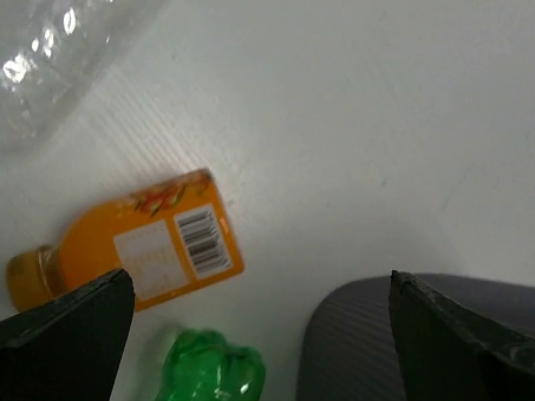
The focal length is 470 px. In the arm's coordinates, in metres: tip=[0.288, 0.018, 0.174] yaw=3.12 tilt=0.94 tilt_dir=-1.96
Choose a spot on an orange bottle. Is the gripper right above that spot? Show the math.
Orange bottle: at (168, 232)
Going straight down, the gripper lands at: (184, 257)
Offset right in the image ≈ -0.007 m
Offset up in the image ≈ 0.012 m
Image right, in the arm's axes = (cos(yaw), sin(yaw)) = (cos(3.12), sin(3.12)) = (-1.000, 0.022)
Image up, in the arm's axes = (-sin(yaw), cos(yaw)) = (-0.022, -1.000)
Move = offset right × image right + offset up × image up = -0.007 × (-1.000, 0.022) + 0.012 × (-0.022, -1.000) = (0.007, -0.012) m
Target = tip + move = (0.288, 0.018) + (0.007, -0.012) = (0.295, 0.006) m
Length of the move = √(0.007² + (-0.012)²) = 0.014 m
Lined up (within 0.02 m)? 0.014 < 0.02, so yes
